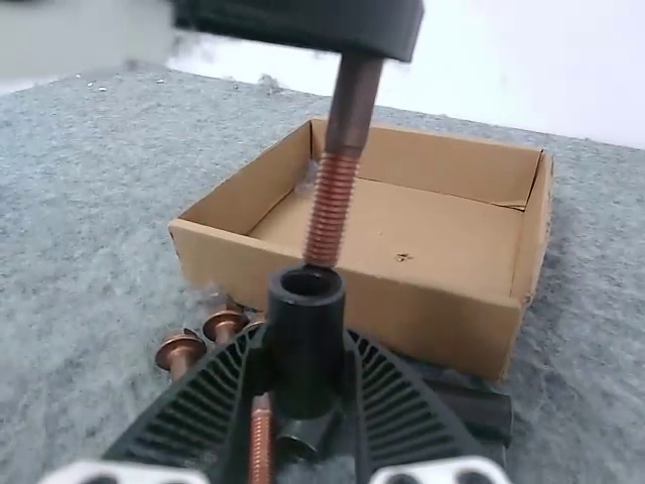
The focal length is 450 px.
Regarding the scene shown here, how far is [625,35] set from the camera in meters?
0.33

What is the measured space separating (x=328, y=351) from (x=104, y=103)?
0.49 meters

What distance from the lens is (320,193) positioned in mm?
103

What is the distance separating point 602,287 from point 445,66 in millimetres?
253

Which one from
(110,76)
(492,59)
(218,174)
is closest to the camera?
(218,174)

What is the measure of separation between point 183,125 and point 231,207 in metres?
0.22

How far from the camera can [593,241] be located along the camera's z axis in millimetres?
257

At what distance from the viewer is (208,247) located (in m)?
0.20

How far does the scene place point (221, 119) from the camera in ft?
1.44

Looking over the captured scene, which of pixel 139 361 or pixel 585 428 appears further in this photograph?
pixel 139 361

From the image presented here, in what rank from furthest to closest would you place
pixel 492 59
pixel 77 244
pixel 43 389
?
pixel 492 59
pixel 77 244
pixel 43 389

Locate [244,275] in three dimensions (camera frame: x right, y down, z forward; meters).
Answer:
(-0.039, 0.014, 0.199)

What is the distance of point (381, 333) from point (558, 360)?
7.4cm

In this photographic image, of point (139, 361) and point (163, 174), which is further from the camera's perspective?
point (163, 174)

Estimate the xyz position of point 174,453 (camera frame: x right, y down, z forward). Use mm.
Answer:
(-27, 36, 78)

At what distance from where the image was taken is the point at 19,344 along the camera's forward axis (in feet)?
0.67

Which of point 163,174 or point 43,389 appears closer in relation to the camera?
point 43,389

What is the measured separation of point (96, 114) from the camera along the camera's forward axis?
18.17 inches

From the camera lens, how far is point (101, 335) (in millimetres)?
207

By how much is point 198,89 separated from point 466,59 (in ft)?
0.98

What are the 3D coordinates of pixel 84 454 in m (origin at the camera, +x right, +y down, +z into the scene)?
(-0.088, 0.075, 0.160)

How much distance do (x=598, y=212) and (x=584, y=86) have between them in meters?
0.13

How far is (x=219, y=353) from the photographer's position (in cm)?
10.4
